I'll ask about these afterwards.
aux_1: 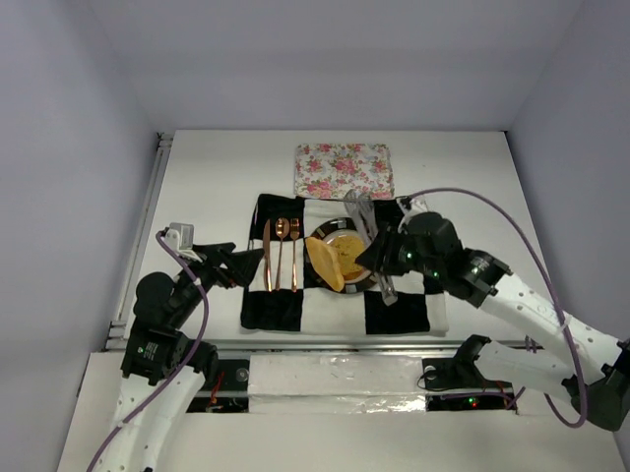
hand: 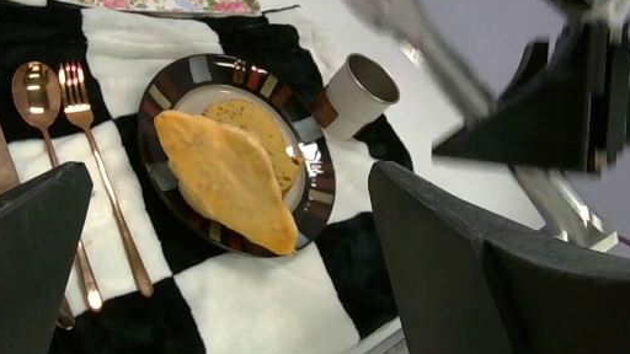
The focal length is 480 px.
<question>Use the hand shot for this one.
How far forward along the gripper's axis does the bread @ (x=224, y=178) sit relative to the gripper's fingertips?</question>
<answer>0.129 m</answer>
